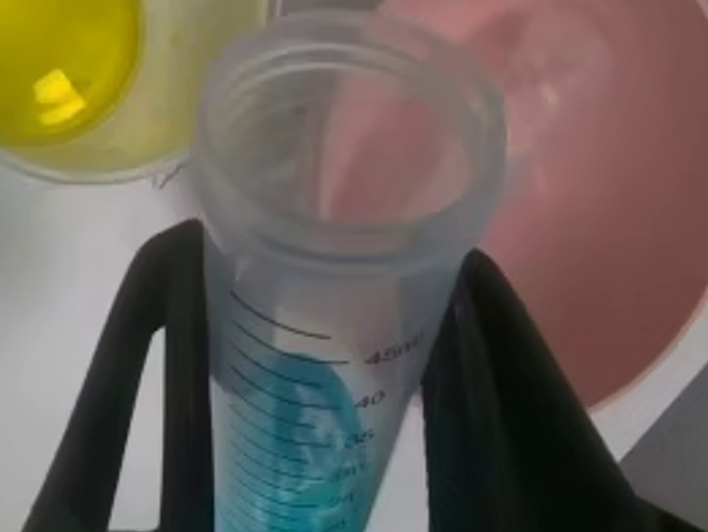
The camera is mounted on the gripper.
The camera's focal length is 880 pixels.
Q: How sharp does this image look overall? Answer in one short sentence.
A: The image looks somewhat soft and blurry.
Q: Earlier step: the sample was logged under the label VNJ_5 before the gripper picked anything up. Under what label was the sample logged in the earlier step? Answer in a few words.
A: Label VNJ_5
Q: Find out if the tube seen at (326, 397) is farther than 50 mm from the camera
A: Yes.
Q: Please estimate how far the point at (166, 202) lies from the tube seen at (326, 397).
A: 184 mm.
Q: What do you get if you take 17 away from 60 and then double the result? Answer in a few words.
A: Eighty-six (86)
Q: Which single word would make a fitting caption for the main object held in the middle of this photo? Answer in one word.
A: Tube
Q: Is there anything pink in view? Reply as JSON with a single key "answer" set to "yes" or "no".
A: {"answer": "yes"}
